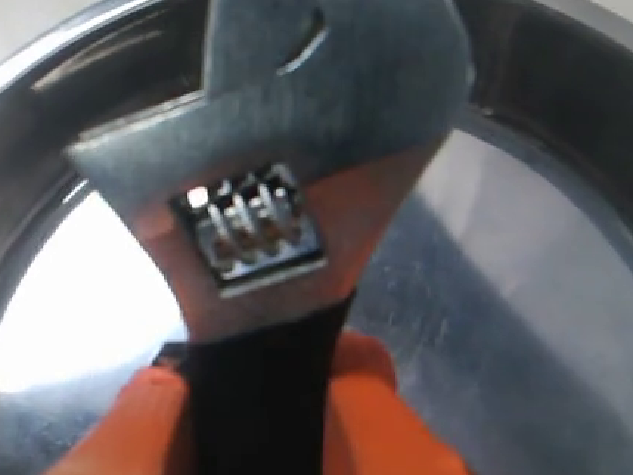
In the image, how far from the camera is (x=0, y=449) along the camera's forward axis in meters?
0.182

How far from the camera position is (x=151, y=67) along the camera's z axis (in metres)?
0.201

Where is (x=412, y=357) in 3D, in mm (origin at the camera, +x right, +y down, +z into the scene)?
(23, 29, 180)

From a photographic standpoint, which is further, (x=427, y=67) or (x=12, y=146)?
(x=12, y=146)

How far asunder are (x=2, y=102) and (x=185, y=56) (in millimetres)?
51

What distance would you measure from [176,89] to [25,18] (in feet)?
0.240

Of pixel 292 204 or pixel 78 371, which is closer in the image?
pixel 292 204

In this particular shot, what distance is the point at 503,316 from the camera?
18.1cm

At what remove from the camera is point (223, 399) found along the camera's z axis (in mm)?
103

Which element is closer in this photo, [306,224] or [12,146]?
[306,224]

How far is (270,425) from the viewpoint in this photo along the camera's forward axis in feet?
0.347

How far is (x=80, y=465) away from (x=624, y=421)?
0.132 metres

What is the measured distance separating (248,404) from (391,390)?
0.066 feet

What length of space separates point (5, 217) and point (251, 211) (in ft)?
0.445

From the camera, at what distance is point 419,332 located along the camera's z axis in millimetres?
182

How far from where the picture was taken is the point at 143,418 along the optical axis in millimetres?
89

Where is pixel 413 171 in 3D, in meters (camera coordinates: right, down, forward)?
(0.012, -0.008, 0.090)

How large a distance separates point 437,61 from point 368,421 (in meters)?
0.044

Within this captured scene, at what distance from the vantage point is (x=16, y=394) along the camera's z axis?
18.7 centimetres

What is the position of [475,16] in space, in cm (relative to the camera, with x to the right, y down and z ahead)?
(3.9, -5.5, 18.2)

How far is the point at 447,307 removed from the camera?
18.3 centimetres
